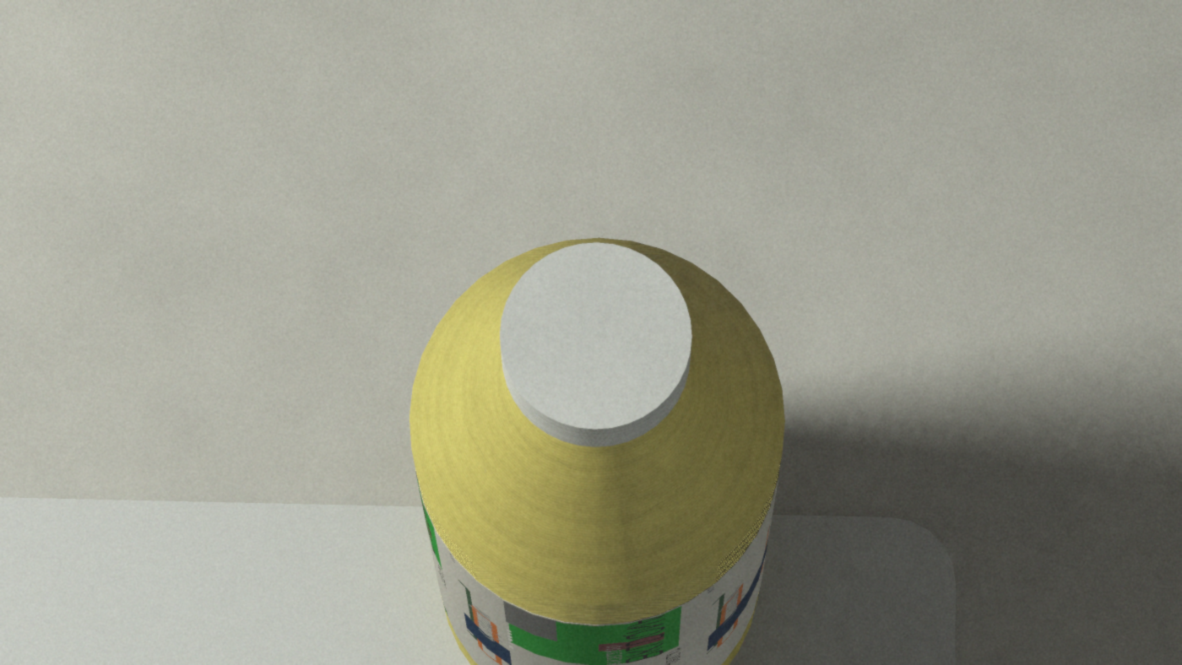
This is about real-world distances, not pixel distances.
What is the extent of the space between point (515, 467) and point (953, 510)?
0.18m

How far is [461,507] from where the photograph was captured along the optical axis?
76.0cm

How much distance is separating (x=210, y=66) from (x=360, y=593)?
0.11m

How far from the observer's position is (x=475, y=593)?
2.621 ft

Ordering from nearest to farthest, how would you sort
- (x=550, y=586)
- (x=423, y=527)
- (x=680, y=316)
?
(x=680, y=316), (x=550, y=586), (x=423, y=527)

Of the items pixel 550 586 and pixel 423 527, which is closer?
pixel 550 586

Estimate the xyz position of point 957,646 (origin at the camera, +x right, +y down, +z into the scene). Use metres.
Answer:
(0.072, 0.062, 0.900)

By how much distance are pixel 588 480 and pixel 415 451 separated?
4.3 centimetres

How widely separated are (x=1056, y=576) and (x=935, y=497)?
0.094ft

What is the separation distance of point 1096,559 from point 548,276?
0.22m

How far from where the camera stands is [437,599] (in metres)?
0.90

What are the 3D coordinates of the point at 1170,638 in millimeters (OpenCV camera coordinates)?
(114, 60, 900)

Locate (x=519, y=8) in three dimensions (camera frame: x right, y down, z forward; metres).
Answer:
(-0.015, -0.066, 0.932)

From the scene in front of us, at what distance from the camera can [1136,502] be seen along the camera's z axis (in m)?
0.91

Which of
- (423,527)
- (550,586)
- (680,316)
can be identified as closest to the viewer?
(680,316)

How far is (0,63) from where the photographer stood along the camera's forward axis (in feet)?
3.05

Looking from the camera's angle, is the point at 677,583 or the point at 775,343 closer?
the point at 677,583

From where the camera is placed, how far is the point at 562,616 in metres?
0.78

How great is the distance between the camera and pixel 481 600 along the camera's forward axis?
0.80m

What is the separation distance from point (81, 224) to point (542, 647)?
0.16 m

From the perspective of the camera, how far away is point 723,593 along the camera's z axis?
0.80 metres

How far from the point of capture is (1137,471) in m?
0.91
